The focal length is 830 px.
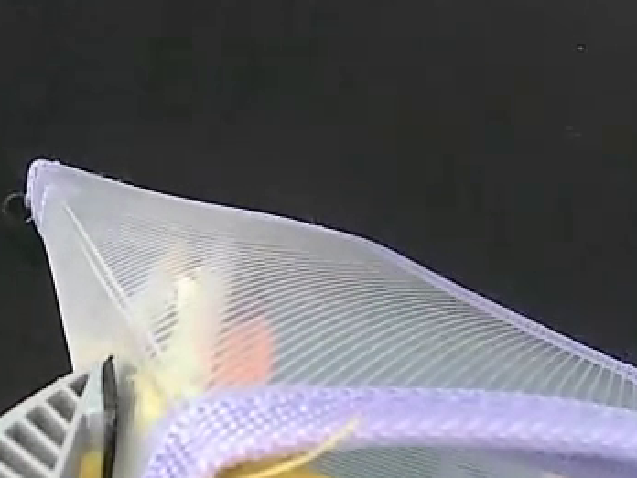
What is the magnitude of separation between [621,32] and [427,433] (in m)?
0.355

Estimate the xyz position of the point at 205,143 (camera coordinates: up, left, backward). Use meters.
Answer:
(0.037, 0.043, -0.318)

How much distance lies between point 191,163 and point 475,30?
0.151 m

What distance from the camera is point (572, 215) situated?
37.6cm

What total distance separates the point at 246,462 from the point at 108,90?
0.767 ft

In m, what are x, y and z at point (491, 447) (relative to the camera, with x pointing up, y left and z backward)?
(-0.028, -0.023, -0.115)

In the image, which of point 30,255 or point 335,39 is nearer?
point 30,255

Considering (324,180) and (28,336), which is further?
(324,180)

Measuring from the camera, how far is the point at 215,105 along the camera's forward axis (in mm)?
324

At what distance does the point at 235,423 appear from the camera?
101mm

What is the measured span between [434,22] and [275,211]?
0.396 feet

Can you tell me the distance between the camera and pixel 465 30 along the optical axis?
382 millimetres

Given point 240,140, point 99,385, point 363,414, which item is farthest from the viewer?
point 240,140

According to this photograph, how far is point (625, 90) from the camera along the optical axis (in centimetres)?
40.7

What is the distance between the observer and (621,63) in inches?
16.19

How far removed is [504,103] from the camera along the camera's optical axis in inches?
14.91

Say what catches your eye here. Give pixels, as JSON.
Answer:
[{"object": "pouch", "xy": [405, 334]}]

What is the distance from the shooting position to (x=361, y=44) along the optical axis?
35.8 centimetres
